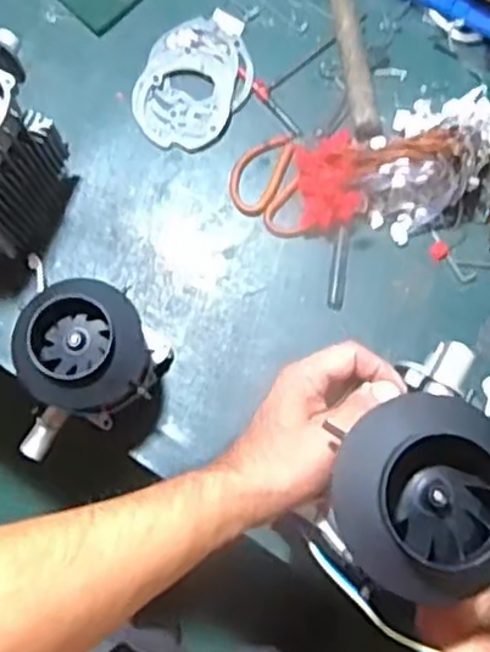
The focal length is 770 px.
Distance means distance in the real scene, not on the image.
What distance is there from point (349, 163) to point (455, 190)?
0.11m

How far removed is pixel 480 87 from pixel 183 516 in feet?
1.88

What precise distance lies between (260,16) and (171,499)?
0.58m

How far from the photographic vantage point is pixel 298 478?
486 mm

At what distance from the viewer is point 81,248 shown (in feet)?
2.60

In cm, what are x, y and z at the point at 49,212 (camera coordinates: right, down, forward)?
(-19.6, -11.7, 76.6)

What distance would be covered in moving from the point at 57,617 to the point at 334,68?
613mm

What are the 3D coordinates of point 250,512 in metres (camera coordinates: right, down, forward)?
(0.004, 0.110, 0.485)

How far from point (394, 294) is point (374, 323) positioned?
0.04m

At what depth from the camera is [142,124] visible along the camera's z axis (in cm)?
81.0

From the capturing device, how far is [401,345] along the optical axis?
0.77 meters

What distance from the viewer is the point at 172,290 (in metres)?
0.79

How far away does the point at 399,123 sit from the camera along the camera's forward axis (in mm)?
789

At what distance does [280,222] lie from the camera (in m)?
0.79

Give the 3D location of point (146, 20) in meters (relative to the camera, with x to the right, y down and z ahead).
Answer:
(-0.110, -0.343, 0.822)

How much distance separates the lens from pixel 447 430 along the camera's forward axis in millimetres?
430

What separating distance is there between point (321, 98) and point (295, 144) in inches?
2.35

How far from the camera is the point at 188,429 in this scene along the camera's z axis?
763 mm
